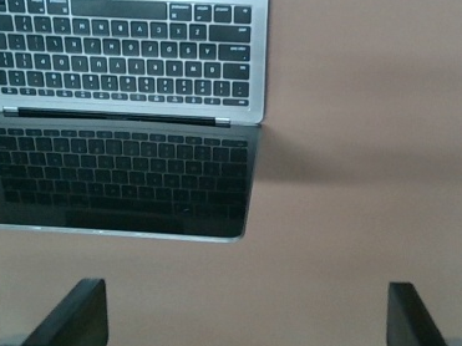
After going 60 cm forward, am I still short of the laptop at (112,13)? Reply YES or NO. NO
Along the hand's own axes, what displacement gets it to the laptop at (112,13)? 15.1 cm to the left; 12.5 cm up; 31.8 cm forward
